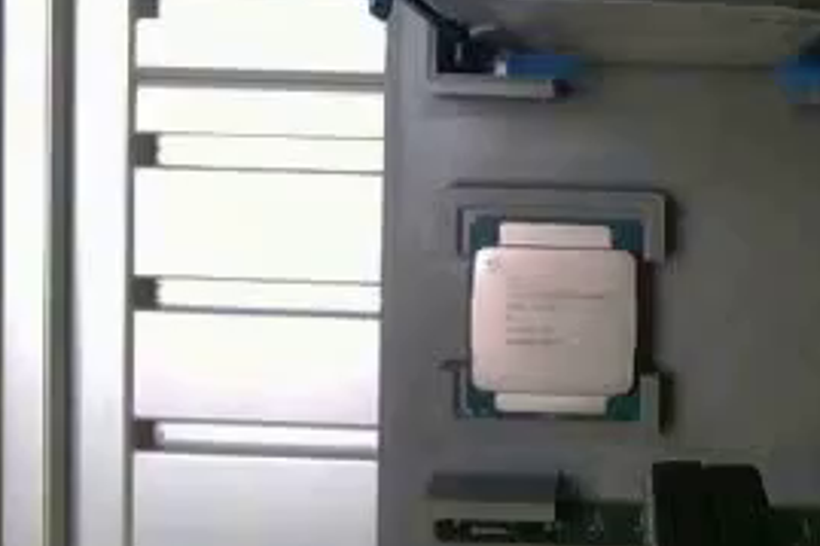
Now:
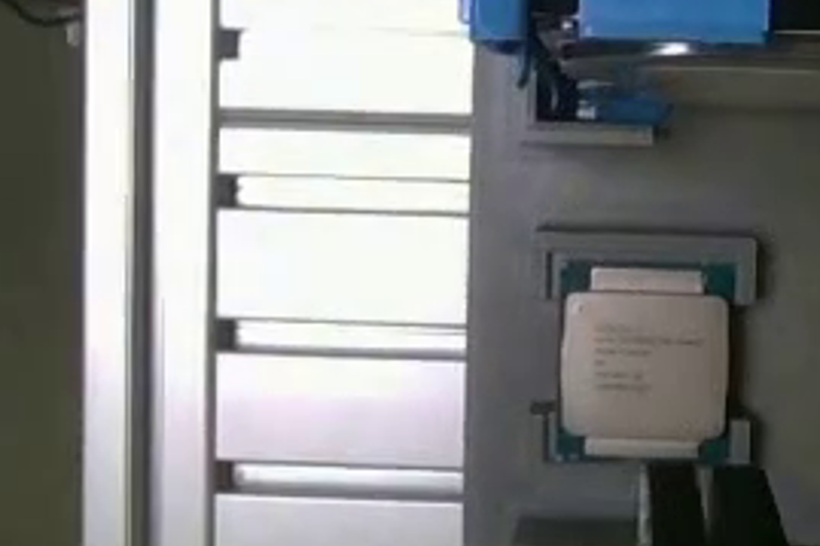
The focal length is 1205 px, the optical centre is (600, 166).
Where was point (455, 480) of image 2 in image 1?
[369, 438]
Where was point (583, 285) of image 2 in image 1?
[492, 240]
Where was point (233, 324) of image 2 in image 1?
[152, 283]
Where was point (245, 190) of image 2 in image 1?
[165, 150]
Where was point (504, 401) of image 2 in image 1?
[416, 358]
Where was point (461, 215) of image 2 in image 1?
[377, 173]
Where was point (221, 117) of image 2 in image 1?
[139, 76]
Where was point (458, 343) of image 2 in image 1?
[373, 301]
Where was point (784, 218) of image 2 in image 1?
[692, 173]
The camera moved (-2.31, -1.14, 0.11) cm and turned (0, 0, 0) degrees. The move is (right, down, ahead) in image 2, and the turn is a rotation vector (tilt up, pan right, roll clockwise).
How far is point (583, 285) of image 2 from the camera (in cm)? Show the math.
Same point in image 1: (492, 240)
Lens distortion: small
Without the rotation = (492, 240) rotated by (0, 0, 0) degrees = (492, 240)
Disparity in x = 492 - 583 = -91 px
Pixels from centre = 492 - 600 = -108 px
Depth = (focal length * move right - pixels from centre * move ahead) / disparity = (1205 * (-2.31) - (-108) * 0.11) / (-91) = (-2783.55 - (-11.88)) / (-91) = -2771.67 / (-91) = 30.5 cm
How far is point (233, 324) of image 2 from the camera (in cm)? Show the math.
Same point in image 1: (152, 283)
Lens distortion: small
Without the rotation = (152, 283) rotated by (0, 0, 0) degrees = (152, 283)
Disparity in x = 152 - 233 = -81 px
Pixels from centre = 152 - 600 = -448 px
Depth = (focal length * move right - pixels from centre * move ahead) / disparity = (1205 * (-2.31) - (-448) * 0.11) / (-81) = (-2783.55 - (-49.28)) / (-81) = -2734.27 / (-81) = 33.8 cm
